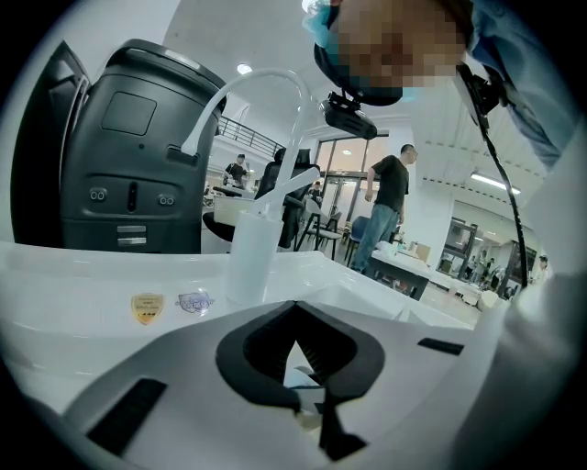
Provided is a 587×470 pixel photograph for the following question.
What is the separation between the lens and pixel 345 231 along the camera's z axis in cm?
427.9

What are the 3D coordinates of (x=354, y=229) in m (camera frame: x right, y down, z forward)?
(0.982, -0.066, 2.098)

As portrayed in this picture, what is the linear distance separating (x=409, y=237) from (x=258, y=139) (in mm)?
6587

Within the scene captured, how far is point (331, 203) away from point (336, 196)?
1.076 feet

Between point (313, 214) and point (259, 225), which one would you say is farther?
point (313, 214)

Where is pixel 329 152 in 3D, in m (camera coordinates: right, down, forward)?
(1.649, -3.636, 5.572)

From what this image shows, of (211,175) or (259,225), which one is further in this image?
(211,175)

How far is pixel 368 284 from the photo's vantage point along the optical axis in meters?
0.277

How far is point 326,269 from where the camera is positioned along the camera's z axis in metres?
0.317

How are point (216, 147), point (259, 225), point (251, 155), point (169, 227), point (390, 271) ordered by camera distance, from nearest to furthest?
point (259, 225)
point (169, 227)
point (390, 271)
point (216, 147)
point (251, 155)

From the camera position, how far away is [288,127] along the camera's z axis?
551.2 centimetres

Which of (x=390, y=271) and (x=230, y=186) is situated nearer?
(x=390, y=271)

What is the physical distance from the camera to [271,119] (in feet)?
16.334

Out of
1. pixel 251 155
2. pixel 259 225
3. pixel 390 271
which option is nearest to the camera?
pixel 259 225

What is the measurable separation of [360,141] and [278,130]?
3594 mm

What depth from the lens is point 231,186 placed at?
8.193 feet

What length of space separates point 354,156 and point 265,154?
369.8 centimetres

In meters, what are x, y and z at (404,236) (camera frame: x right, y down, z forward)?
(3.274, 0.068, 3.408)

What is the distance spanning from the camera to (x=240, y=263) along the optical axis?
150 mm

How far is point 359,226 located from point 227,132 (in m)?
5.649

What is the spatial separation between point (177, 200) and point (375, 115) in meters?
5.939

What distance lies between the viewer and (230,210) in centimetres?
63.1

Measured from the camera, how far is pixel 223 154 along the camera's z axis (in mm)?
4546
